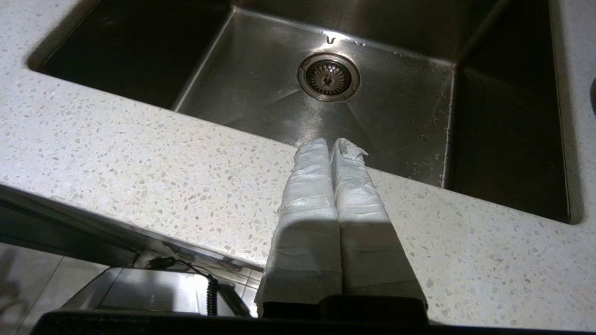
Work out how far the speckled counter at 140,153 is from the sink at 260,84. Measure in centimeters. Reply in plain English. From the speckled counter at 140,153 to the sink at 260,84 it is 35.0 centimetres.
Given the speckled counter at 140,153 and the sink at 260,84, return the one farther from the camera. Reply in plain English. For the speckled counter at 140,153 versus the sink at 260,84, the deeper object is the sink.
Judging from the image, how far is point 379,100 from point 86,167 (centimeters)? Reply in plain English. Taking depth into account, point 379,100 and point 86,167 are 46.3 centimetres apart.
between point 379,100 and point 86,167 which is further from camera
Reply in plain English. In terms of distance to the camera, between point 379,100 and point 86,167 the larger belongs to point 379,100.
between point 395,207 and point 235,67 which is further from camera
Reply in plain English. Between point 395,207 and point 235,67, the greater distance from the camera belongs to point 235,67.
